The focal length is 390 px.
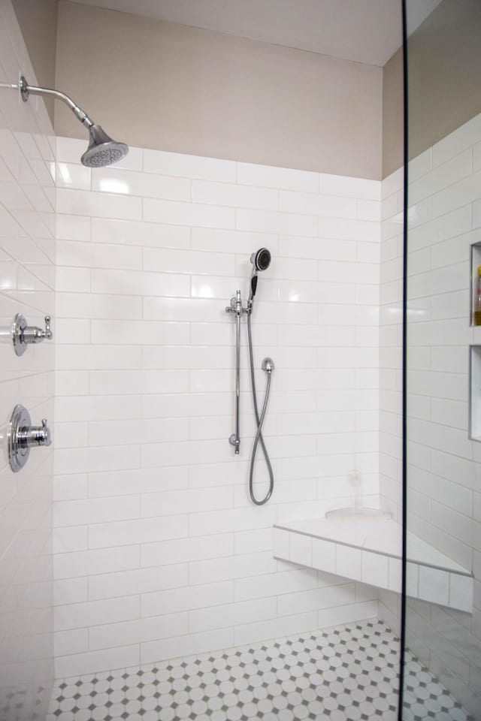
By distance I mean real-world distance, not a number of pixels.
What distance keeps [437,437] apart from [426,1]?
90cm

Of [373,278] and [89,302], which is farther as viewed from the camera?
[373,278]

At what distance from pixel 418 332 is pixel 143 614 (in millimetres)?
1650

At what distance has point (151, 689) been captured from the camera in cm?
154

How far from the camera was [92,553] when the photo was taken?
1622mm

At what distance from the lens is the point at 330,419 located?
6.31 ft

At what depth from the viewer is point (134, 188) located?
1.65 meters

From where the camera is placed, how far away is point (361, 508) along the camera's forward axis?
6.42 ft

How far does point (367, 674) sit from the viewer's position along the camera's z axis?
5.29 ft

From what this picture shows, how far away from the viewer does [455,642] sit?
74cm

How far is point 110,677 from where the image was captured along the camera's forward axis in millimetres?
1604

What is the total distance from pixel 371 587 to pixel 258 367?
1292 millimetres

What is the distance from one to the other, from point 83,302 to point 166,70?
3.58 feet

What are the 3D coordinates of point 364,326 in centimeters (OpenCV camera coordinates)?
(63, -17, 197)

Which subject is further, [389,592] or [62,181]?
[389,592]

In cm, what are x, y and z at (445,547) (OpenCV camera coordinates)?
(40, 37, 75)

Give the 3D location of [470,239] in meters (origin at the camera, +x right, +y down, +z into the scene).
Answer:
(0.43, -0.23, 0.73)

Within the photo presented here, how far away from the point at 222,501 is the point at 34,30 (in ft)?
6.24

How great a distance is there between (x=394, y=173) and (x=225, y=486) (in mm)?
1716

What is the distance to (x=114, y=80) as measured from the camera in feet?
5.41
